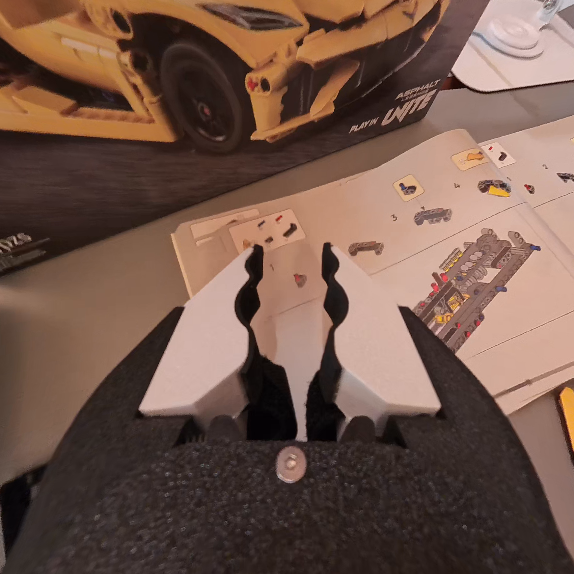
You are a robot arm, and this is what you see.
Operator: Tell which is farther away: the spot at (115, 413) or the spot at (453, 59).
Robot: spot at (453, 59)
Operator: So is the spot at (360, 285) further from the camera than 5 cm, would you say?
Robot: Yep
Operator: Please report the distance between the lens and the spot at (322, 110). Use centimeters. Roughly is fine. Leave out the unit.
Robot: 19
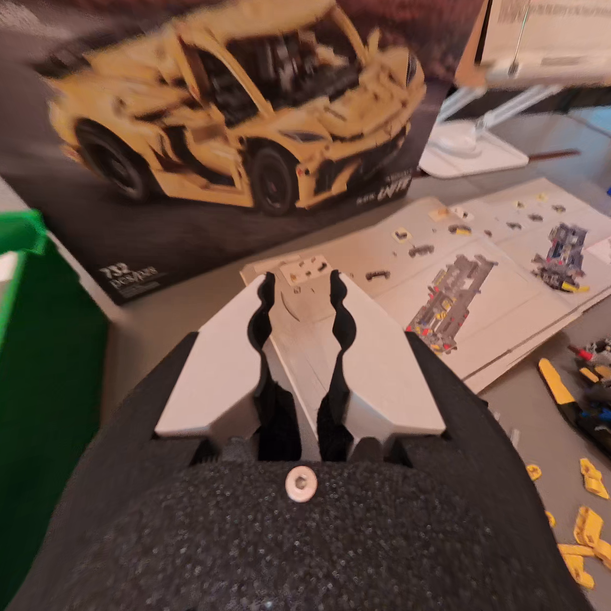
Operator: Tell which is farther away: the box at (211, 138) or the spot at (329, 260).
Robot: spot at (329, 260)
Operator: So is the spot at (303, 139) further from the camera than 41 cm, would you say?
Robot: Nope
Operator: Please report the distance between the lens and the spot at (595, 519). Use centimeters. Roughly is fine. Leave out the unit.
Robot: 17
